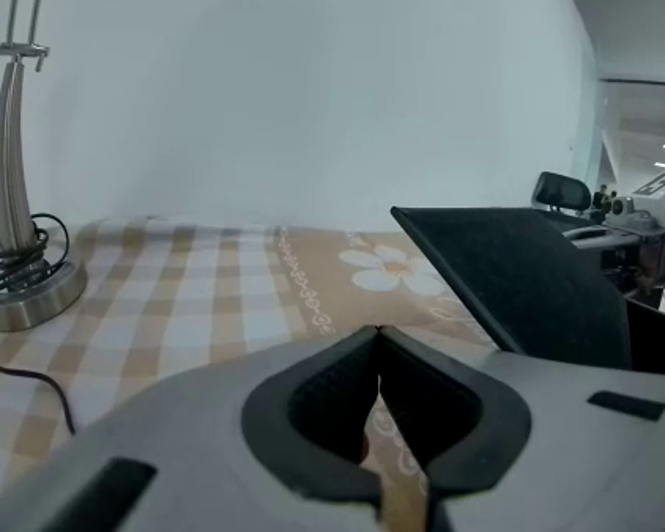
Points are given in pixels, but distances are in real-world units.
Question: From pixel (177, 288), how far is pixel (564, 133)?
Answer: 1.806 meters

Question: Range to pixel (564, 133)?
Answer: 0.838 meters

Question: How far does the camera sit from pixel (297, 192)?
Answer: 0.445 meters

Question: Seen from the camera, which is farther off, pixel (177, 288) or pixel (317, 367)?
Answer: pixel (177, 288)

